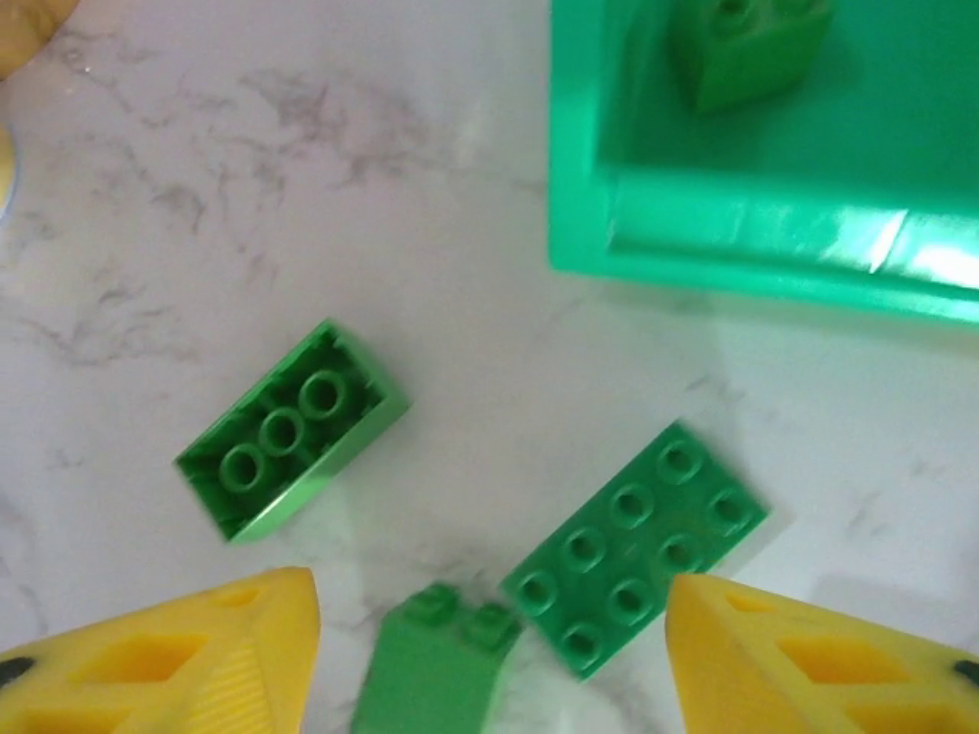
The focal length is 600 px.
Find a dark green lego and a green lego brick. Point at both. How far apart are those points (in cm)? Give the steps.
Dark green lego: at (439, 653), depth ~ 14.3 cm
Green lego brick: at (675, 511), depth ~ 14.6 cm
Gap across the image ~ 6.6 cm
Depth gap = 14.6 - 14.3 = 0.3 cm
Distance = sqrt(gap across the image**2 + depth gap**2) = sqrt(6.6**2 + 0.3**2) = 6.6 cm
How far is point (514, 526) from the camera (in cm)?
17.5
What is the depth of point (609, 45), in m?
0.125
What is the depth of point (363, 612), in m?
0.181
